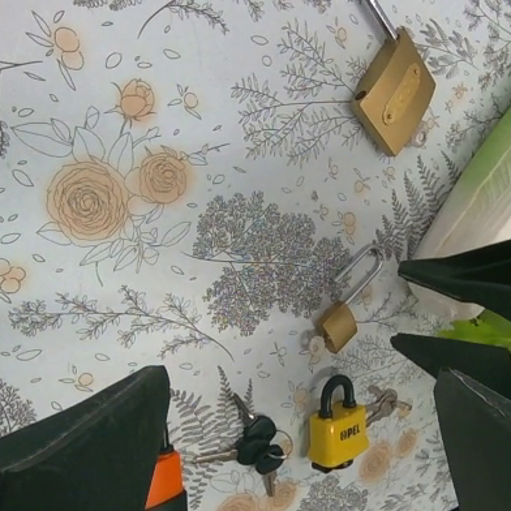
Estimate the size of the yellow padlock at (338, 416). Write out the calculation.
Real span ≈ 6.8 cm
Edge pixels: (338, 374), (338, 468)
Span in pixels = 468 − 374 = 94 px
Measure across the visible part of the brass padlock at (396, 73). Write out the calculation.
Real span ≈ 7.9 cm
Edge pixels: (385, 152), (403, 29)
Span in pixels = √((403 − 385)² + (152 − 29)²) = 124 px
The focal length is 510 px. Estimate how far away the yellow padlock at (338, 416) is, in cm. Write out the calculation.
Depth = focal length × real span / span in pixels = 510 × 6.8 / 94 = 36.9 cm
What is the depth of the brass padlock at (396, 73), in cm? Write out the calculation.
Depth = focal length × real span / span in pixels = 510 × 7.9 / 124 = 32.5 cm
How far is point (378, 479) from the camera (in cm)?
46.6
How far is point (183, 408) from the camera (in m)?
0.31
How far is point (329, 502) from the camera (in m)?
0.43
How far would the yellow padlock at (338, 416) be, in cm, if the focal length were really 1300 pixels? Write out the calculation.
Depth = focal length × real span / span in pixels = 1300 × 6.8 / 94 = 94.0 cm
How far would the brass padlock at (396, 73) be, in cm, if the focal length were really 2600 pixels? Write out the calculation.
Depth = focal length × real span / span in pixels = 2600 × 7.9 / 124 = 165.6 cm
